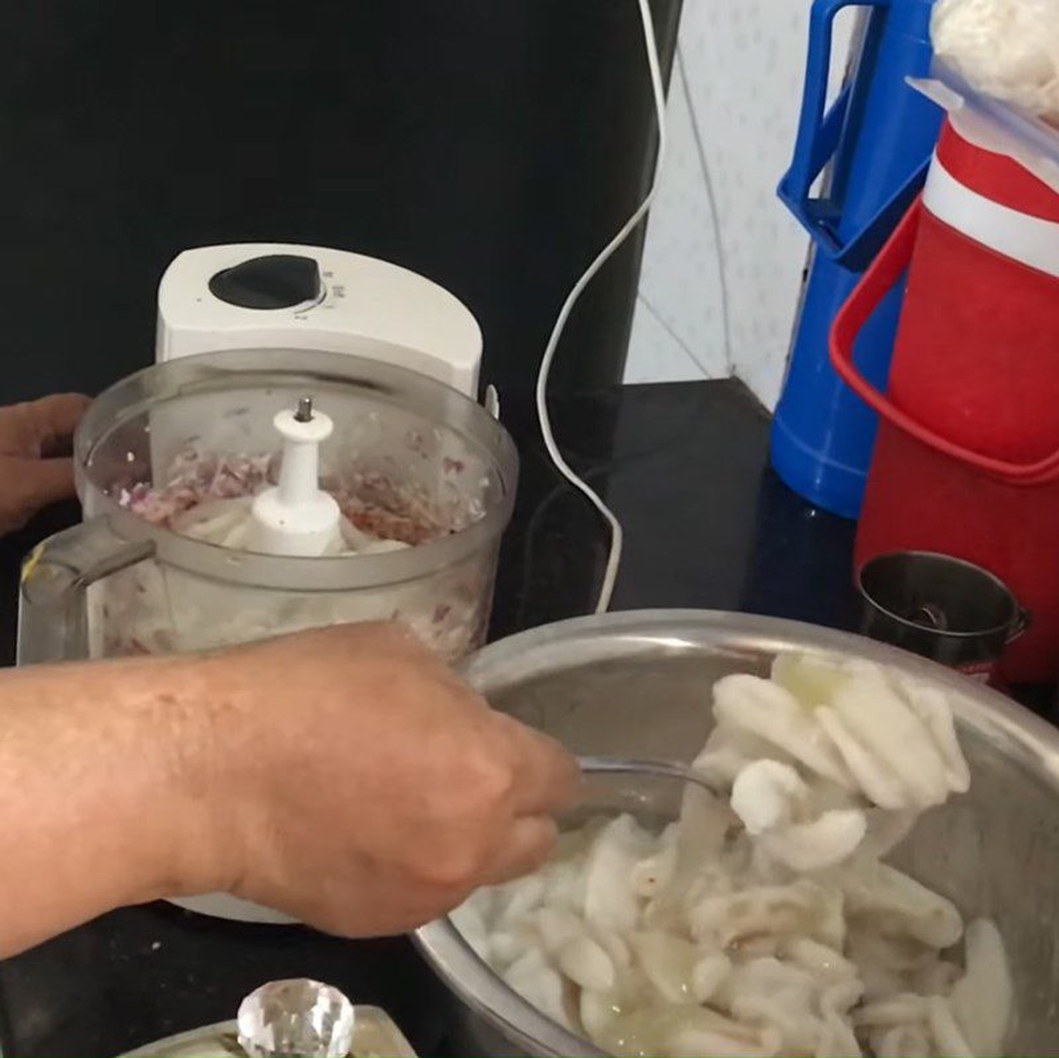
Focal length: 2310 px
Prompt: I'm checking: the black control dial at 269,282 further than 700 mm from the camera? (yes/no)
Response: Yes.

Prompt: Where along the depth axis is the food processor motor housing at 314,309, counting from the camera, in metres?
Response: The depth is 1.089 m.

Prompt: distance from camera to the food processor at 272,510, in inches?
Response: It's 38.5 in away.

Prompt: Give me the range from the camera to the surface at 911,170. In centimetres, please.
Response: Maybe 115.2 cm.

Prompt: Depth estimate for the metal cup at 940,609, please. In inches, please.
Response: 43.2 in, roughly.

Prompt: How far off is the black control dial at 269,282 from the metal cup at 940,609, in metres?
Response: They're about 0.354 m apart.

